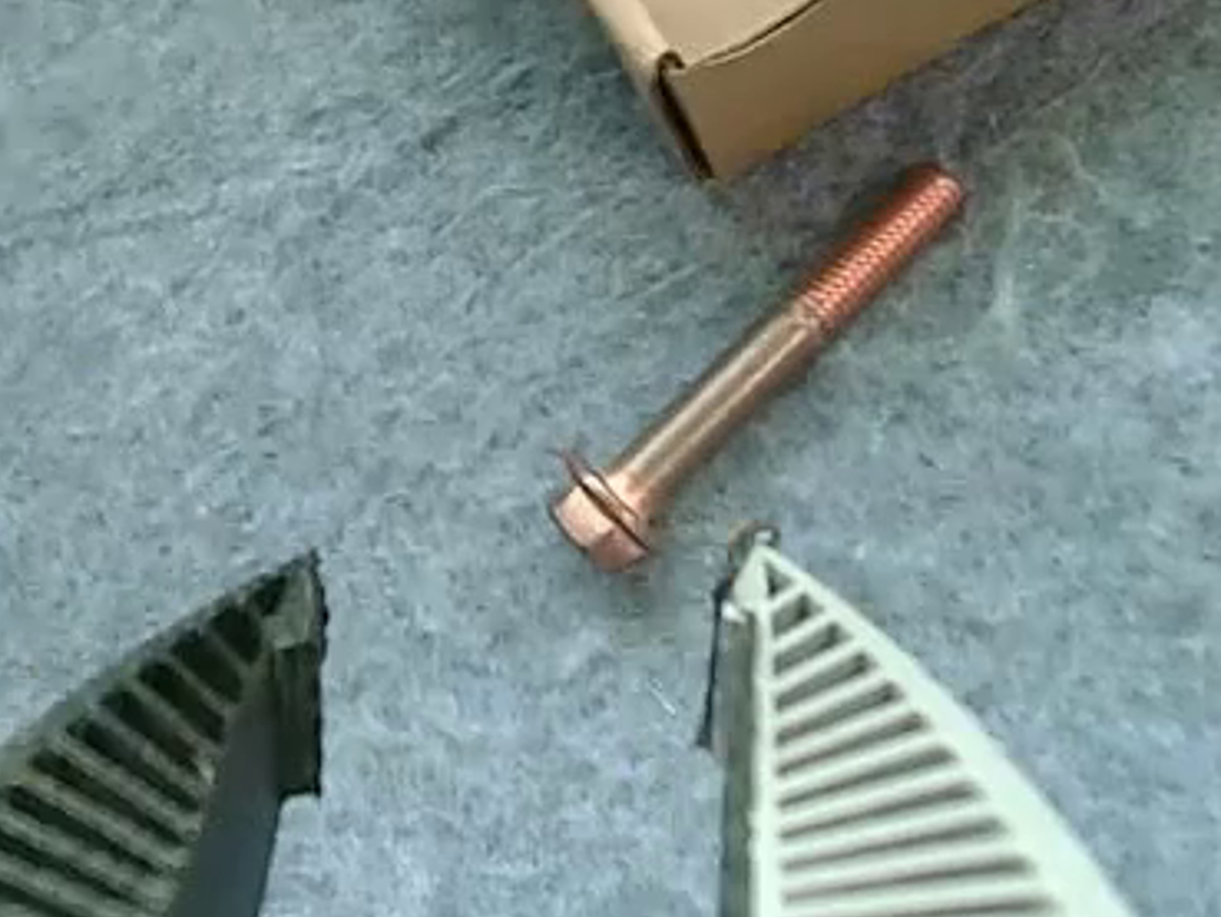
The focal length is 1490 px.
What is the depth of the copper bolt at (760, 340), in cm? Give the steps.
Real span ≈ 7.5 cm
Edges: (574, 545), (920, 167)
Apparent span = √((920 - 574)² + (545 - 167)²) = 512 px
Distance = focal length · real span / apparent span = 1490 · 7.5 / 512 = 21.8 cm
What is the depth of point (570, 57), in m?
0.243
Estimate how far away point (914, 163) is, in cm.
22.0
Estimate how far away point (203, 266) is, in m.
0.260
